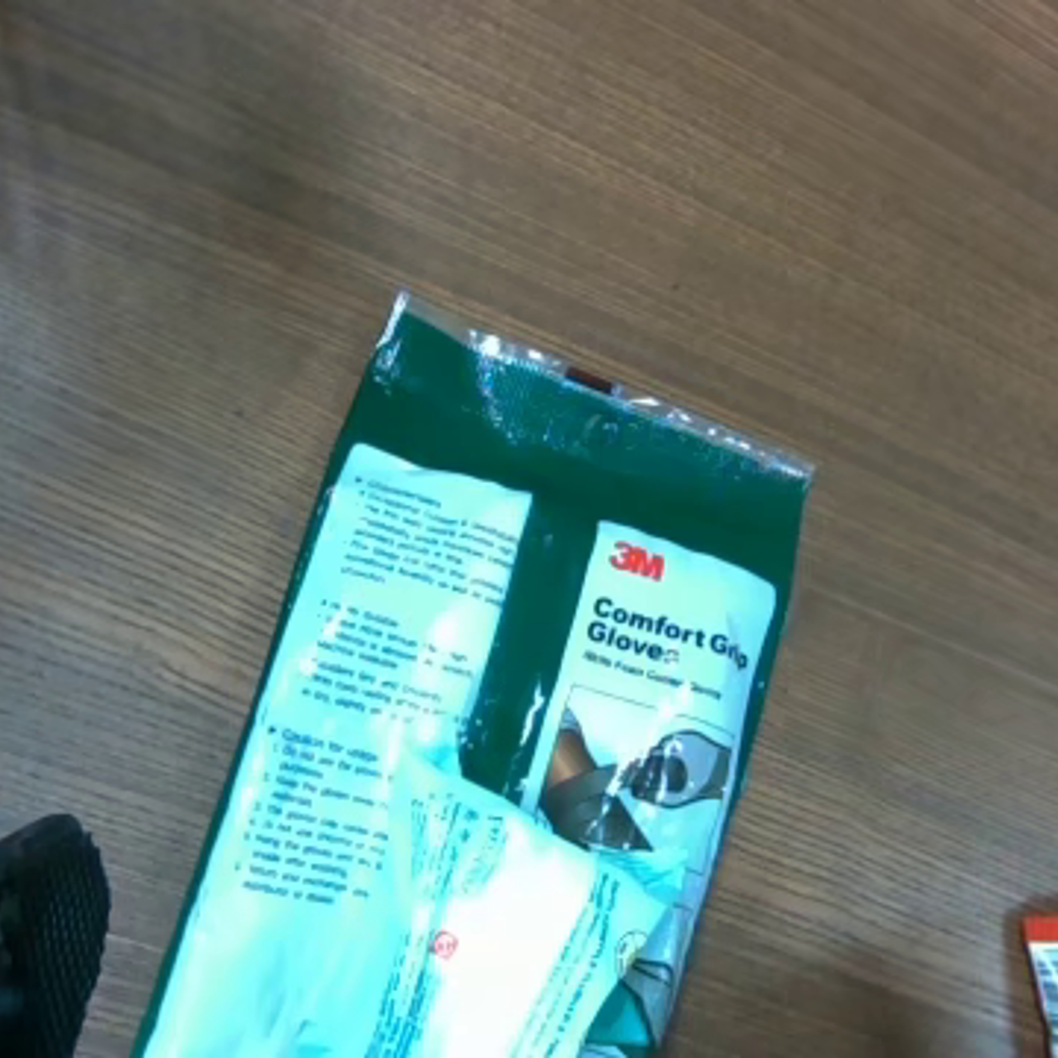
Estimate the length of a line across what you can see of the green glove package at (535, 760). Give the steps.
Real span ≈ 12.7 cm
Edges: (266, 672), (724, 823)
Span in the image = √((724 − 266)² + (823 − 672)²) = 482 px
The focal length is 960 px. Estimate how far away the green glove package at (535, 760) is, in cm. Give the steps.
Depth = focal length × real span / span in the image = 960 × 12.7 / 482 = 25.3 cm
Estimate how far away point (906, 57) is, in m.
0.36
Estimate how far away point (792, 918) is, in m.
0.27
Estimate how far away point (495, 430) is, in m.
0.27
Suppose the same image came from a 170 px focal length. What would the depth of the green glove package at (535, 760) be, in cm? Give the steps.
Depth = focal length × real span / span in the image = 170 × 12.7 / 482 = 4.5 cm
